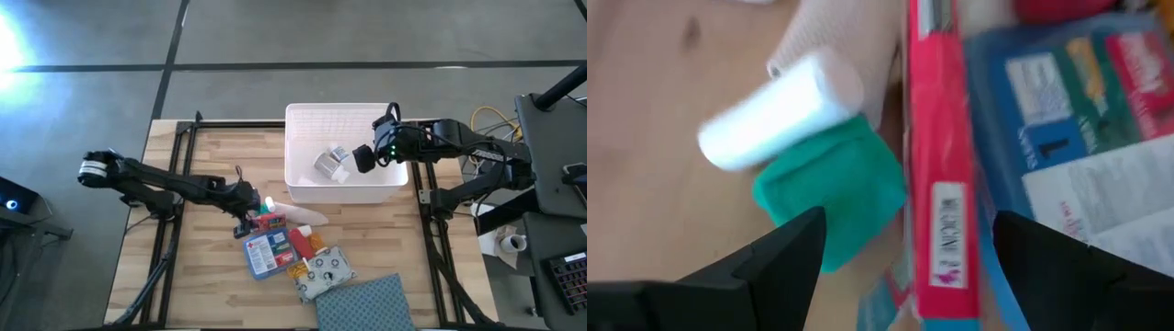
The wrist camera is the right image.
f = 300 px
- As viewed from the wrist camera, by how much is the green-capped tube seen at 831,187 above or below the gripper's line?
- Around 1 cm up, I think.
- Which side of the fingers is the green-capped tube seen at 831,187 on, and how far over?
- My estimate is 3 cm to the left.
- What's the fingertip-to-target distance if the target is the red pack seen at 940,166?
- Distance is 3 cm.
